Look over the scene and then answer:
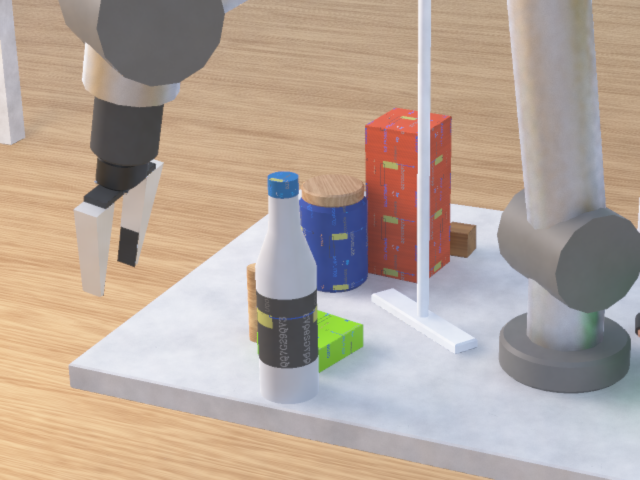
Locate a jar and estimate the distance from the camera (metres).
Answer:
(336, 230), 1.726 metres

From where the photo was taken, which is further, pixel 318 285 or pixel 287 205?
pixel 318 285

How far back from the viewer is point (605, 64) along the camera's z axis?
4.896 m

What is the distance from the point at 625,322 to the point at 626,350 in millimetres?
137

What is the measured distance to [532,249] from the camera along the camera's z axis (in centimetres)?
150.2

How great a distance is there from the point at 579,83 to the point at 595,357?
284mm

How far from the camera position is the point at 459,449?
1436mm

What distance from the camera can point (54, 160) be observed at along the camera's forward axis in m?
4.140

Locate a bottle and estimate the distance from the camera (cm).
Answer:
(286, 300), 147.3 cm

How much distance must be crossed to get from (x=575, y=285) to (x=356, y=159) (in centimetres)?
263.3

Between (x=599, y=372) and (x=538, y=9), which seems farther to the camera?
(x=599, y=372)

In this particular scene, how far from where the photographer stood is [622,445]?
56.26 inches

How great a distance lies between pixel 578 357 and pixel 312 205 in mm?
373

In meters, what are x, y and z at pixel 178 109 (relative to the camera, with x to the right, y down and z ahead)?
(-0.424, -0.391, 4.544)

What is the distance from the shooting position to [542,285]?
59.61 inches

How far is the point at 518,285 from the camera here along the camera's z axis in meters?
1.771

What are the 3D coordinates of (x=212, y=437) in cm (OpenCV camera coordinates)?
(-19.3, 35.5, 272.9)

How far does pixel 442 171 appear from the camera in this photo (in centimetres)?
177.2

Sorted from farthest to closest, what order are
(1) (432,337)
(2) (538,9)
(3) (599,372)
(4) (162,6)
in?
(1) (432,337) > (3) (599,372) > (2) (538,9) > (4) (162,6)
